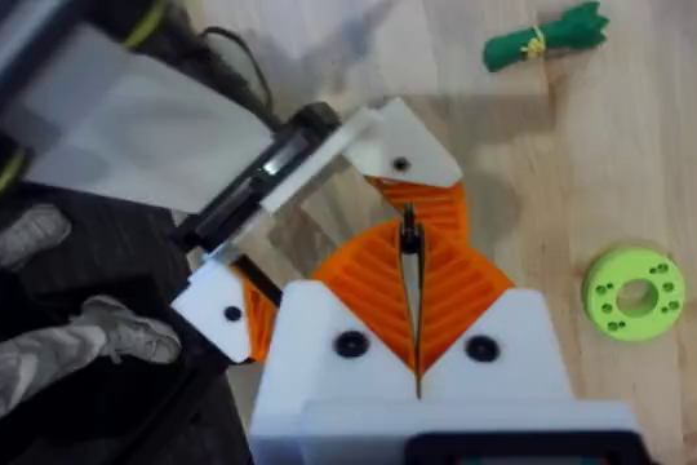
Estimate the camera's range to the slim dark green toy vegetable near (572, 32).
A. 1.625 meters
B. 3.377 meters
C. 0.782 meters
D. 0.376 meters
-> D
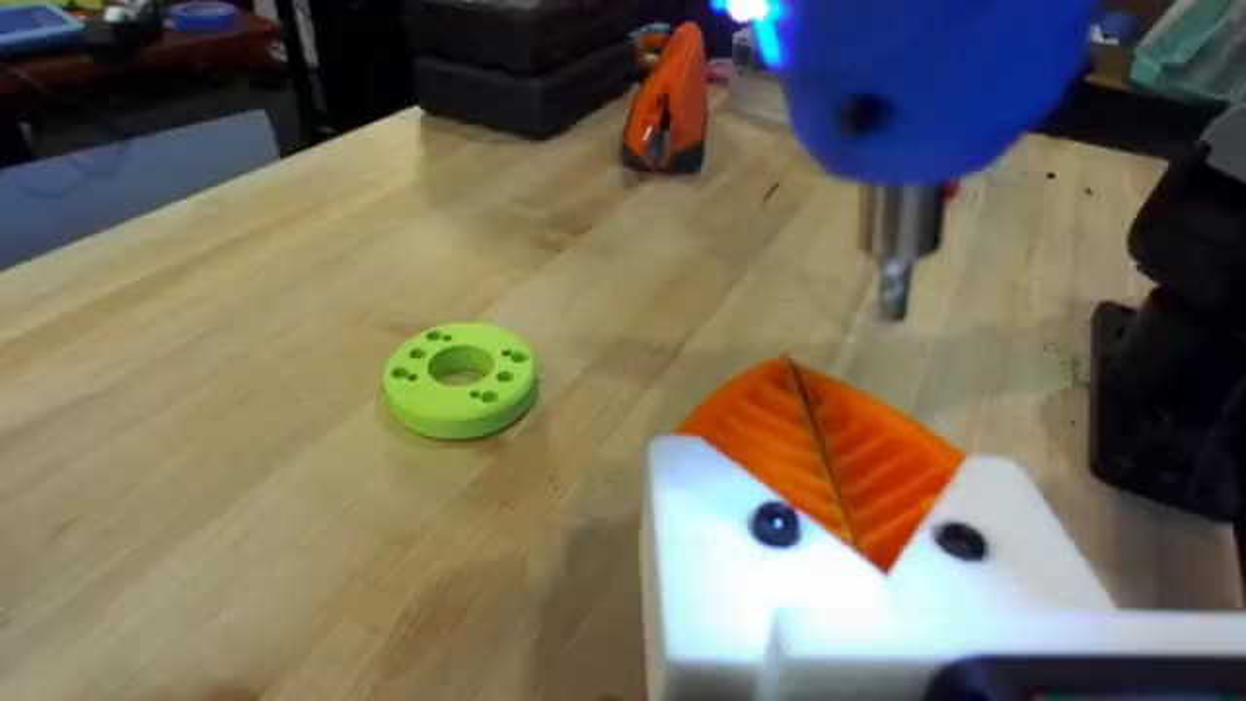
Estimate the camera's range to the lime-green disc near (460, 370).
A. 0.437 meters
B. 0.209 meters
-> A
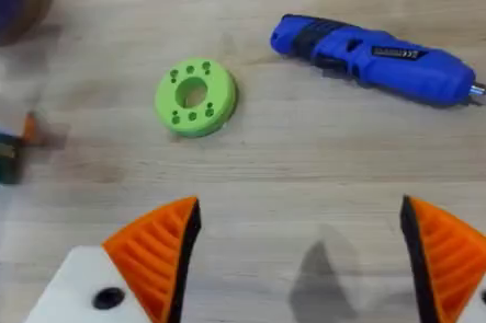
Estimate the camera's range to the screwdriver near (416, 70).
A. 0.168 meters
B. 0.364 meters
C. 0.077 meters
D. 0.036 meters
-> B
